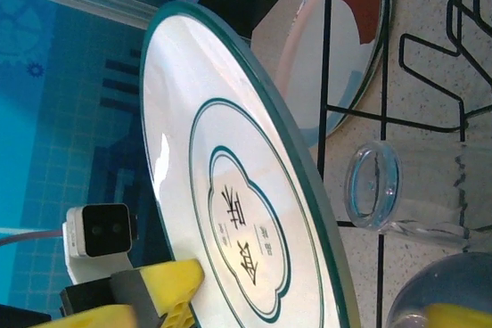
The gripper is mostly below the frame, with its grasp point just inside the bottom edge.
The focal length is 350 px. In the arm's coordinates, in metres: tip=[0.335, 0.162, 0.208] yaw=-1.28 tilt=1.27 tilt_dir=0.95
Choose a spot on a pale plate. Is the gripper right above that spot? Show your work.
Pale plate: at (245, 209)
Where the gripper would land: right of the image
Offset right in the image: about -0.047 m
Offset up in the image: about 0.049 m
Image right, in the arm's axes = (cos(yaw), sin(yaw)) = (cos(-1.28), sin(-1.28)) = (0.287, -0.958)
Image up, in the arm's axes = (-sin(yaw), cos(yaw)) = (0.958, 0.287)
Move = offset right * image right + offset up * image up = -0.047 * (0.287, -0.958) + 0.049 * (0.958, 0.287) = (0.033, 0.059) m
Goal = tip + move = (0.335, 0.162) + (0.033, 0.059) = (0.368, 0.221) m
Length of the move = sqrt(0.033^2 + 0.059^2) = 0.068 m
Lined up (within 0.02 m)? 0.068 >= 0.02, so no
